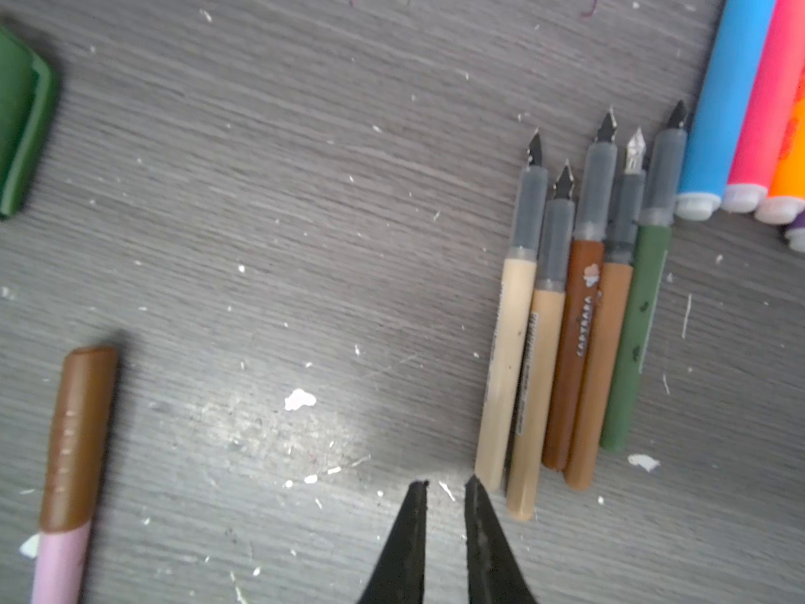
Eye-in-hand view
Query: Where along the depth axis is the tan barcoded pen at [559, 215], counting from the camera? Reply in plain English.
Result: Judging by eye, the tan barcoded pen at [559, 215] is 12.0 centimeters from the camera.
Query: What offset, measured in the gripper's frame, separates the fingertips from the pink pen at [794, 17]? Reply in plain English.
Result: From the current fingertip position, the pink pen at [794, 17] is reached by moving 12.2 centimeters to the right, 11.8 centimeters up and 8.4 centimeters forward.
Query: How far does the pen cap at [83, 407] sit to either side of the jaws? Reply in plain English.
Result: Compared with the fingertips, the pen cap at [83, 407] sits off to the side by 11.7 centimeters to the left.
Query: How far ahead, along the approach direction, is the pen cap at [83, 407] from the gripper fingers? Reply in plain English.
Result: The fingertips would draw level with the pen cap at [83, 407] after a forward move of 2.4 centimeters.
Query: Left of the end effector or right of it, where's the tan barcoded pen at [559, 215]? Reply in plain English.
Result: To reach the tan barcoded pen at [559, 215], the hand has to go right.
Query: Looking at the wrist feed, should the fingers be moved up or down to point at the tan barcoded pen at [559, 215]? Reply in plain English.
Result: As shown by the wrist cam, the gripper reaches the tan barcoded pen at [559, 215] in aim by moving up.
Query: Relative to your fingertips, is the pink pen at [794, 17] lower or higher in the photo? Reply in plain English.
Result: In the photo, the pink pen at [794, 17] appears higher than the fingertips.
